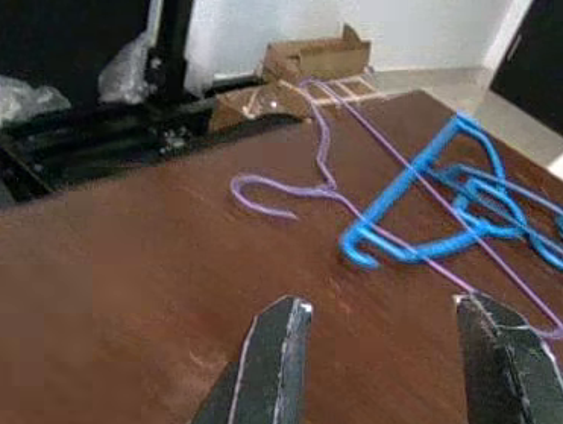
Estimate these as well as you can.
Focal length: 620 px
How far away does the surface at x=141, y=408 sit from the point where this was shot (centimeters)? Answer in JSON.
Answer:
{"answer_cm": 28.8}
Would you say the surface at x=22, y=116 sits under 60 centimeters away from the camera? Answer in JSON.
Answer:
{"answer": false}
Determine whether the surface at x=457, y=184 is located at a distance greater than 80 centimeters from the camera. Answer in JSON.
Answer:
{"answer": false}
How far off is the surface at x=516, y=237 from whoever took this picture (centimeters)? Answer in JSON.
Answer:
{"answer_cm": 52.3}
